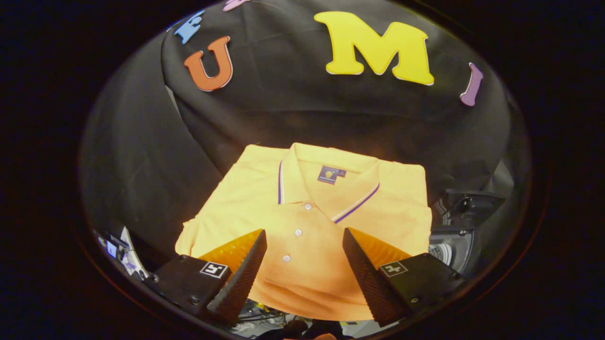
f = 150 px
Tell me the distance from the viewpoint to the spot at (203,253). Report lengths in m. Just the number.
0.154
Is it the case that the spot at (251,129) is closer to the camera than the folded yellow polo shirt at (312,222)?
nope
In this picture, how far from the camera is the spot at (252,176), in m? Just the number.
0.257
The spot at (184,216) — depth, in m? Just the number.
0.757
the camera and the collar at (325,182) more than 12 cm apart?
yep
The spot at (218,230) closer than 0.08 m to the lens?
nope
